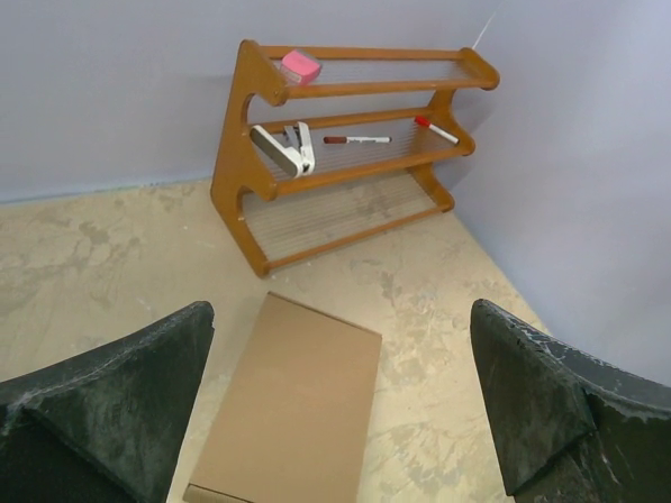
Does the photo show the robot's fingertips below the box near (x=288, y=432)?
No.
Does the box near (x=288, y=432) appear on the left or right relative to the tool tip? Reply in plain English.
My answer: left.
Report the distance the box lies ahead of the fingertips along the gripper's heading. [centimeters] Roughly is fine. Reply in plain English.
Approximately 9 centimeters.
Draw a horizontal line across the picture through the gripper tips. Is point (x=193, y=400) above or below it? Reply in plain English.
In the picture, point (x=193, y=400) is below the gripper tips.
